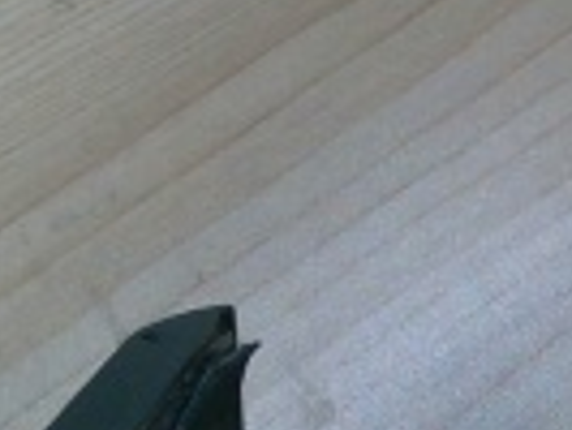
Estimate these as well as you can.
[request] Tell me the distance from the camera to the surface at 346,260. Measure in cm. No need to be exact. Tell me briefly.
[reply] I'd estimate 16 centimeters.
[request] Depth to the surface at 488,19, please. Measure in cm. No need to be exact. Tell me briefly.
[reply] Roughly 17 centimeters from the viewpoint.
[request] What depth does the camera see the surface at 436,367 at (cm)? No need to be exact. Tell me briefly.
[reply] Roughly 15 centimeters.
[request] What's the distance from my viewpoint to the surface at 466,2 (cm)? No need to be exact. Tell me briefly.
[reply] About 17 centimeters.
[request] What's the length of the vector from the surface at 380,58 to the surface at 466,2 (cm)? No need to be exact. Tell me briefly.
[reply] The distance is about 2 centimeters.
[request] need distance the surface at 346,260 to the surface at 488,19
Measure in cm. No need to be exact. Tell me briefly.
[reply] Roughly 5 centimeters in a straight line.
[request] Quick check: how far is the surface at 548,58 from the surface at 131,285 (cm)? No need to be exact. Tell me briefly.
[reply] My estimate is 8 centimeters.
